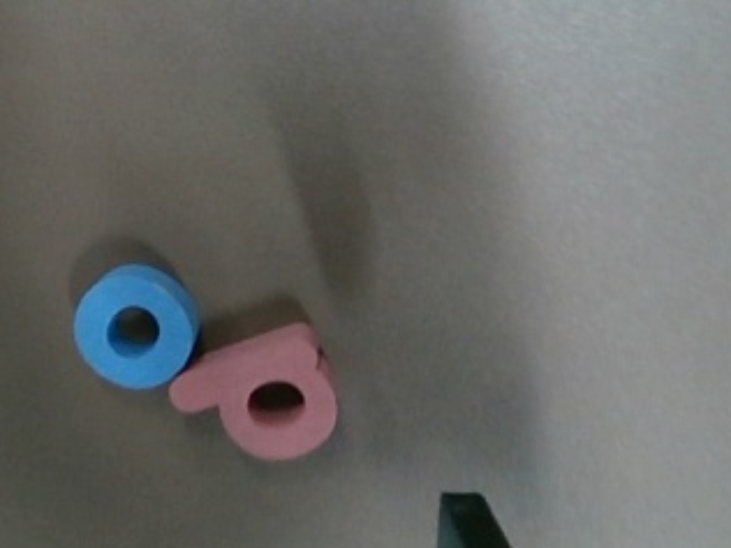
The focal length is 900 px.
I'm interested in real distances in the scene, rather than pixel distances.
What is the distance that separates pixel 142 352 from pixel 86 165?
0.040m

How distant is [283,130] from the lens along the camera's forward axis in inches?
6.87

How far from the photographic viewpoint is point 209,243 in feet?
0.596

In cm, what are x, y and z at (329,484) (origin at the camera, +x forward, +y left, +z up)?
(19.9, 0.8, -4.5)

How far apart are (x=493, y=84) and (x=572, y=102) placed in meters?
0.015

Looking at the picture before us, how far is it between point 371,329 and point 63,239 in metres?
0.066

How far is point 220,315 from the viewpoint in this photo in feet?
0.611

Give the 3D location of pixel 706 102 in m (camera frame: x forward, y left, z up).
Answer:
(0.174, -0.063, 0.032)

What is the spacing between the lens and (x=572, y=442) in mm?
196

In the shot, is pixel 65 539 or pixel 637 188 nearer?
pixel 637 188

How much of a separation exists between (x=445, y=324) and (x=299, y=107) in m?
0.053

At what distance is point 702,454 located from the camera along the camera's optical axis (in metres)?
0.197

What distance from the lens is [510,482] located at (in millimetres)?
199

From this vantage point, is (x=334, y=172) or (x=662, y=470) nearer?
(x=334, y=172)

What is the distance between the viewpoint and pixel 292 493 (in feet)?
0.656

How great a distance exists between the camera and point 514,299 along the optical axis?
0.611 feet

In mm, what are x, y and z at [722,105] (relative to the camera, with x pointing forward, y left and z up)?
(174, -66, 32)

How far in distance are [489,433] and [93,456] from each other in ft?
0.280

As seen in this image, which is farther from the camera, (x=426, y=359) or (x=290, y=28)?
(x=426, y=359)

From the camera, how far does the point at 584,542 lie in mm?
203

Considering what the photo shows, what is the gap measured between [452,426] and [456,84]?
0.234 feet
